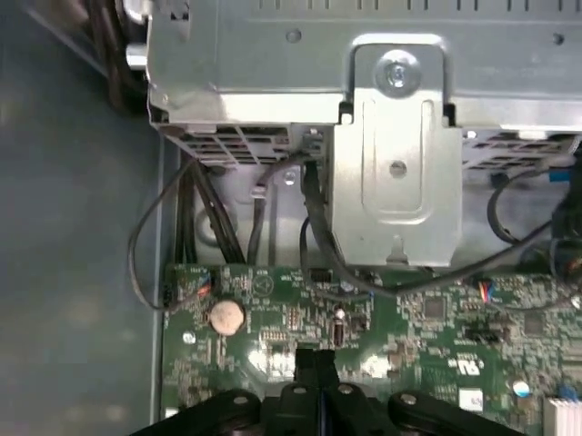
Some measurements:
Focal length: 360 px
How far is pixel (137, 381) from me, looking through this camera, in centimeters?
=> 19.3
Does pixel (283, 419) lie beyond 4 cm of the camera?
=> Yes.
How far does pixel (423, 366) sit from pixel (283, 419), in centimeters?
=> 15.3
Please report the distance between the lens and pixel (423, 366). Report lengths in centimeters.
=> 21.2
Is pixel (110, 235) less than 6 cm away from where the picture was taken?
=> No.
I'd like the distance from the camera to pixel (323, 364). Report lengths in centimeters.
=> 13.4
